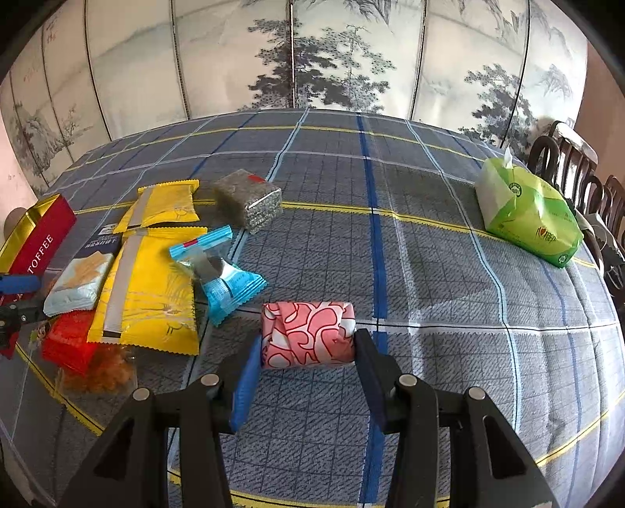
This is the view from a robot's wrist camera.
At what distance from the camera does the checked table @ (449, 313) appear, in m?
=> 0.138
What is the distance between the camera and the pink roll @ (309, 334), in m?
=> 0.106
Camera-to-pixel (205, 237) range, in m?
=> 0.146
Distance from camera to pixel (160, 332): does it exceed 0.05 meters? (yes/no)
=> Yes.
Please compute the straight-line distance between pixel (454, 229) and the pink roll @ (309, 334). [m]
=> 0.173
